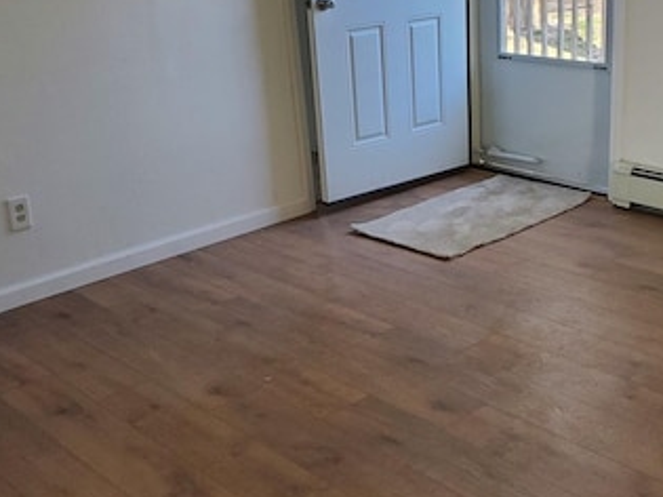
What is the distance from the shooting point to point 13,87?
351 centimetres

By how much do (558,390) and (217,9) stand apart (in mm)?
2073

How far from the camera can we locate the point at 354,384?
9.63ft

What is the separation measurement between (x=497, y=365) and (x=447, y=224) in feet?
4.19

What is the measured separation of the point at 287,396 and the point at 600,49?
2277mm

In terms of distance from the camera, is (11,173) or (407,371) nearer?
(407,371)

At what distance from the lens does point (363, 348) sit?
10.4 ft

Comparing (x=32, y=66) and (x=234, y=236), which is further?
(x=234, y=236)

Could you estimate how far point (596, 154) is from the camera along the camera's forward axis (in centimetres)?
438

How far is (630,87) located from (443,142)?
98 cm

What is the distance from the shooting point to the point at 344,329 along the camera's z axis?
3301mm

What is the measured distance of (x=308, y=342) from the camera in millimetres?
3232

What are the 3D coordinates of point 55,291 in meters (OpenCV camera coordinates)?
(-1.00, 0.16, 3.77)

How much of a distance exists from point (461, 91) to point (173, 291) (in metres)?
1.82

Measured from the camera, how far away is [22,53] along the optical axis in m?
3.50

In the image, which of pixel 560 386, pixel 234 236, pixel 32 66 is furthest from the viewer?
pixel 234 236

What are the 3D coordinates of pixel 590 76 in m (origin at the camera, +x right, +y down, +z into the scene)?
(1.14, -0.75, 4.31)

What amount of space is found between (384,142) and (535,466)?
2299mm

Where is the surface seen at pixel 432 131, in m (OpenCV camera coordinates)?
(0.48, -0.55, 4.67)

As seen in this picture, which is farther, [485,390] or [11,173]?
[11,173]

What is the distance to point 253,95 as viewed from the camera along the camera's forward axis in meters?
4.14

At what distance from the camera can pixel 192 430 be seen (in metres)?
2.77

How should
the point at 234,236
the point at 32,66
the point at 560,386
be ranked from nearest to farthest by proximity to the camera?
the point at 560,386 < the point at 32,66 < the point at 234,236
